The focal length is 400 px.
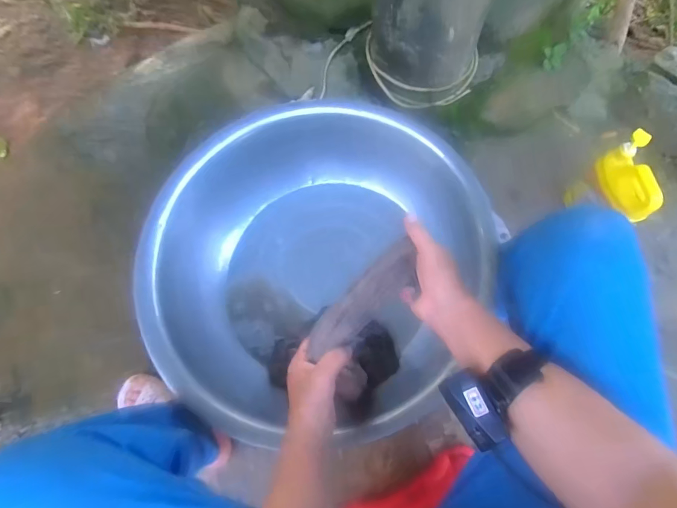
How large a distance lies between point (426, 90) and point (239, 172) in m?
0.46

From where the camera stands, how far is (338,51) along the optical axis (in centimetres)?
101.7

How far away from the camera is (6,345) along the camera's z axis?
2.966ft

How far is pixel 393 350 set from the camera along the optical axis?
2.664 ft

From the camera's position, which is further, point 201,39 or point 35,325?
point 201,39

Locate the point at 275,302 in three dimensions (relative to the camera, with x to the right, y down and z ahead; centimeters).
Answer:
(-13.5, 10.6, 89.5)

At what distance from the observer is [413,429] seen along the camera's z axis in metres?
0.77

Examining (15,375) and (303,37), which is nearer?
(15,375)

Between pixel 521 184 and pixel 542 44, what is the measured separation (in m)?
0.40

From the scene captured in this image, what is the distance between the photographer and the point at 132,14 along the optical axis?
6.004 feet

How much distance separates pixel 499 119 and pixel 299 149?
558 millimetres

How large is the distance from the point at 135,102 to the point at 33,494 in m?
0.99

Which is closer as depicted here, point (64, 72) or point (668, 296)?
point (668, 296)

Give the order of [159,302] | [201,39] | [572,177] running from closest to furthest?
[159,302]
[572,177]
[201,39]

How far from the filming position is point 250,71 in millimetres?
1102

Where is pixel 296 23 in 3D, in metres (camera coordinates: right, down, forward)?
(-0.108, -0.609, 1.081)

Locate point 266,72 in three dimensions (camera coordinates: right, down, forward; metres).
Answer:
(-0.187, -0.480, 1.089)

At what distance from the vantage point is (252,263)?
913mm

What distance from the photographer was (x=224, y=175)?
85.5 cm

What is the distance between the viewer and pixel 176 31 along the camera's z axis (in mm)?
1799

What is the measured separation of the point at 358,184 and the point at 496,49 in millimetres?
509

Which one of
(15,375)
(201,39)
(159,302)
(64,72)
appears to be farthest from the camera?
(64,72)

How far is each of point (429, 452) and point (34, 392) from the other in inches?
30.72
